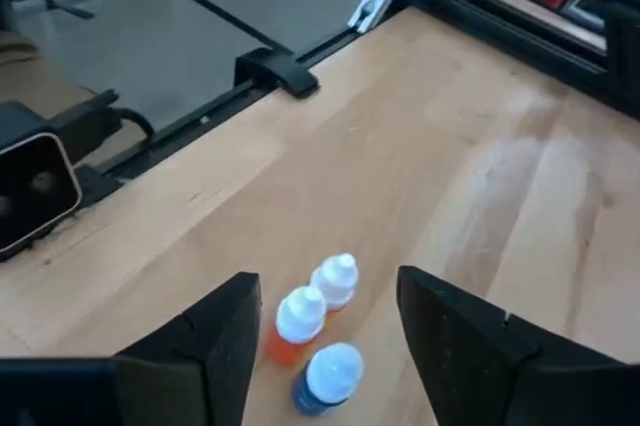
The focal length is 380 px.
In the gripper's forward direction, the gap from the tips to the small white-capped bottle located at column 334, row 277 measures 29 millimetres.
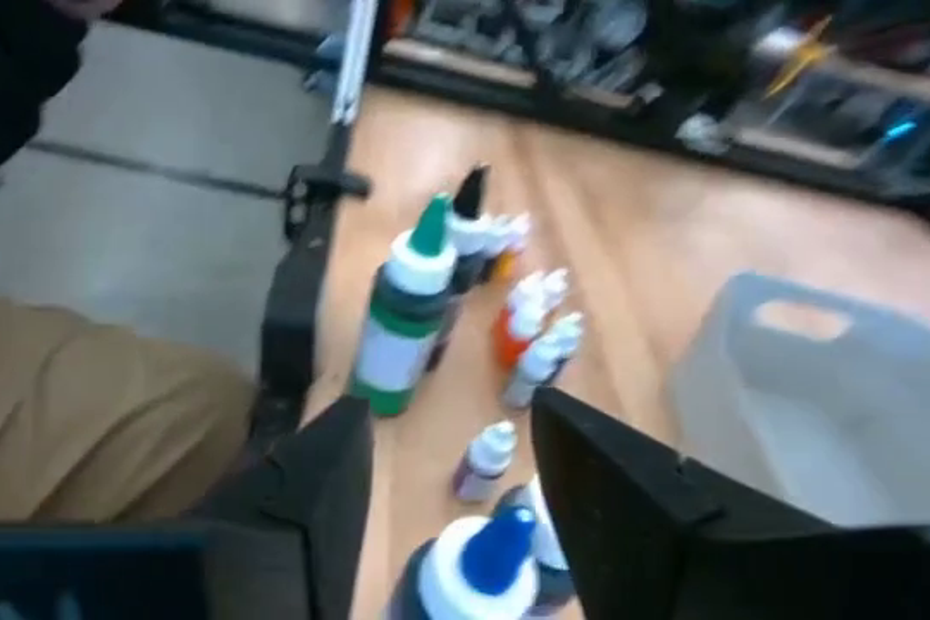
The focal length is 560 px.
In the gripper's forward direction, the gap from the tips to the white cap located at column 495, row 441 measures 107 millimetres.
